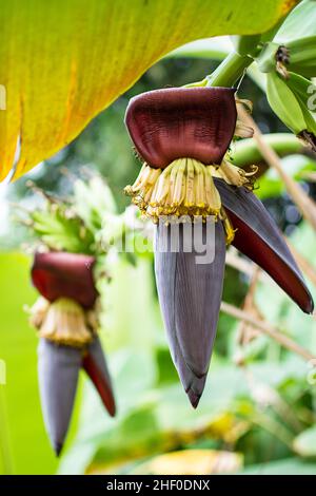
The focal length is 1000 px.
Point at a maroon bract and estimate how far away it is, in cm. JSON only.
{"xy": [182, 124], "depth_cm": 122.7}
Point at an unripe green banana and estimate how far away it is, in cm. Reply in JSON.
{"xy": [284, 102], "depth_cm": 124.7}
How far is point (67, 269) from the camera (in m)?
1.80
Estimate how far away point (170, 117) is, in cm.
122.7
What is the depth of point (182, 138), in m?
1.24
